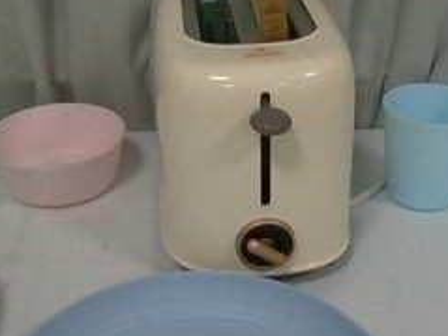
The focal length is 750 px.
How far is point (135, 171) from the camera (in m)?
0.667
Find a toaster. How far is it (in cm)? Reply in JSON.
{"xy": [252, 111], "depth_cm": 45.4}
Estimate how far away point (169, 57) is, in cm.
47.7
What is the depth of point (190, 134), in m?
0.470
